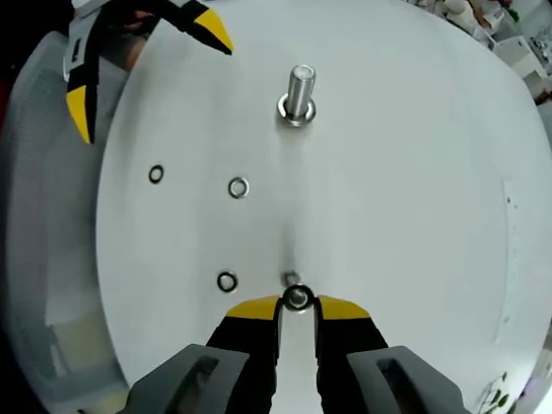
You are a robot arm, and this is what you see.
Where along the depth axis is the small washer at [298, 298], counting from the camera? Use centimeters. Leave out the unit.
12.5
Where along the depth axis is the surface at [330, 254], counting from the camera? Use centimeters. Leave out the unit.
18.4
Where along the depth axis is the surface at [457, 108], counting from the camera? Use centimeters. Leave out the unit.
21.1
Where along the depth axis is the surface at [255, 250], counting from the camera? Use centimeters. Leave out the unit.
18.4
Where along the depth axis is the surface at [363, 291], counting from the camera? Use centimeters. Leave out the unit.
18.0
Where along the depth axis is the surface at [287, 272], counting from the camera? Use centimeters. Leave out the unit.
18.1
